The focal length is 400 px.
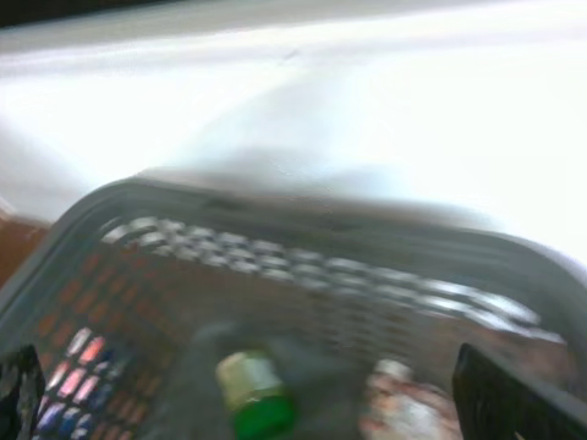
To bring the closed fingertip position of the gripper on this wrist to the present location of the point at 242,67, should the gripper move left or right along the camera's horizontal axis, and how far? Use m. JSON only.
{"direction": "left", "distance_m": 0.030}

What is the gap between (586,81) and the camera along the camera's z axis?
239 mm

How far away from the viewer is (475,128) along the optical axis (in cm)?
28.8

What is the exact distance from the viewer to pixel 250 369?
0.481 meters

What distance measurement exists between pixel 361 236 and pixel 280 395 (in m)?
0.253

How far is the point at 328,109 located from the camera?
1.034 feet

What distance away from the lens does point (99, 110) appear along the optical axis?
0.420 metres

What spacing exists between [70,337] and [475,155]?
386 millimetres

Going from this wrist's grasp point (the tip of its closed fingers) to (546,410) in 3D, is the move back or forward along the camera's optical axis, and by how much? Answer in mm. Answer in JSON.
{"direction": "back", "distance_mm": 23}

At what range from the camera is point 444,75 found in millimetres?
262

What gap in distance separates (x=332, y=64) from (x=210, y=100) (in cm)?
12.2

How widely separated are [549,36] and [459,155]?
0.326ft

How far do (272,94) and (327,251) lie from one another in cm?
13.4

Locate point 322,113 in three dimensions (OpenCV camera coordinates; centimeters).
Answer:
(2.2, -8.5, 32.0)

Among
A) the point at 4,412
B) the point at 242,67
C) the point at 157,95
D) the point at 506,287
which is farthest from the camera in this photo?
the point at 157,95

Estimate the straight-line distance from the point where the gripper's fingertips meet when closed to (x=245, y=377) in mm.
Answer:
413

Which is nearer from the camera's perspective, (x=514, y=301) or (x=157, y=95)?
(x=514, y=301)

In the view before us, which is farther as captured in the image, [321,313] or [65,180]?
[65,180]

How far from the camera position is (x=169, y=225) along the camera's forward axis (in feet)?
1.217

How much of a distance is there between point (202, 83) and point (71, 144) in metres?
0.274

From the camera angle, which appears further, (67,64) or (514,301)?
(67,64)

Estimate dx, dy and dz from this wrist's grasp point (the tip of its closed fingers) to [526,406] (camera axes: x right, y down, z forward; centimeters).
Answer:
(5.1, -0.2, -2.0)

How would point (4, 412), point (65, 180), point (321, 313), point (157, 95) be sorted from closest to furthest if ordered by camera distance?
1. point (4, 412)
2. point (157, 95)
3. point (321, 313)
4. point (65, 180)

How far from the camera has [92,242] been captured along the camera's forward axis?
371 mm

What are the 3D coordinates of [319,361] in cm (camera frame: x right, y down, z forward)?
(3.0, 17.0, 48.4)

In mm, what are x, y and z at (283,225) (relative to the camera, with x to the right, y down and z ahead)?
(-9, 4, 308)

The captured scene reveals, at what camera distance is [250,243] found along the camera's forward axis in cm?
34.2
